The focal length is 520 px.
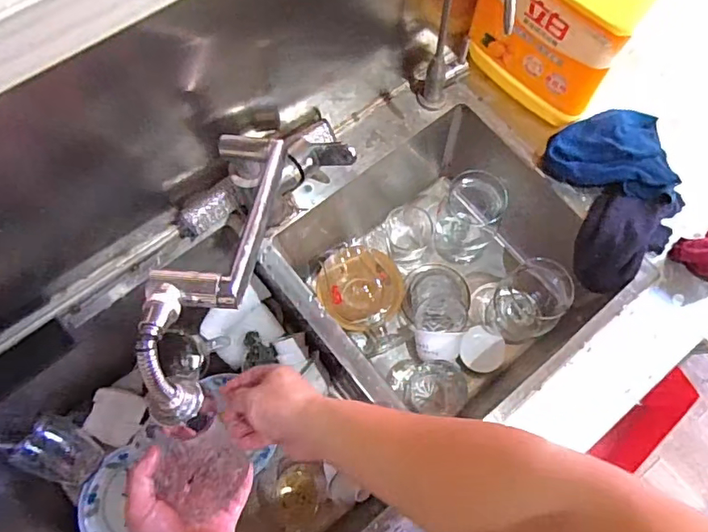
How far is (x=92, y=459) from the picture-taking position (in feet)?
2.438

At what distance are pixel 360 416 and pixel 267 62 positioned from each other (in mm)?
587

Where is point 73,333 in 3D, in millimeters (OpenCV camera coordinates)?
(-329, 79, 635)

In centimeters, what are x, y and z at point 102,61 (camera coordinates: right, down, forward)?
(-36.4, -29.6, 78.0)

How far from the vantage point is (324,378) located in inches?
29.76

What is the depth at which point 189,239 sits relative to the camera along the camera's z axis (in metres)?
0.670

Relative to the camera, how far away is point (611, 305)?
0.617 m

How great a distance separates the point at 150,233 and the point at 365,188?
319 mm

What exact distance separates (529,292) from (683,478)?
1003 mm

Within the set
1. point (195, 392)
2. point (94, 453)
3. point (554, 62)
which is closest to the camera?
point (195, 392)

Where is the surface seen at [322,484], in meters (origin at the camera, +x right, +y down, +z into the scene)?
(-0.041, 0.292, 0.696)

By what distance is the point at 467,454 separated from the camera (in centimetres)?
37.7

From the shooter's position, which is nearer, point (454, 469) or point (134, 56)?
point (454, 469)

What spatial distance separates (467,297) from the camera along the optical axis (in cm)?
83.5

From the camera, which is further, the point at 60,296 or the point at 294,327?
the point at 294,327

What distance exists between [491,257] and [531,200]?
11.4 cm

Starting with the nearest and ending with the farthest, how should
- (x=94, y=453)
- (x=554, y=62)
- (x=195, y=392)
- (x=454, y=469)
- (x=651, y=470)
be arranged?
1. (x=454, y=469)
2. (x=195, y=392)
3. (x=554, y=62)
4. (x=94, y=453)
5. (x=651, y=470)

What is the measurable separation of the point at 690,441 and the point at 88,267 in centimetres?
154.0

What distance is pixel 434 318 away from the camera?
2.642ft

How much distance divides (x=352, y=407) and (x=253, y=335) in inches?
12.66

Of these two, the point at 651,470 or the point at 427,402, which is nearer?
the point at 427,402

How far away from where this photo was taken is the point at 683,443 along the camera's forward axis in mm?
1383

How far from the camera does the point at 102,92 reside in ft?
2.624
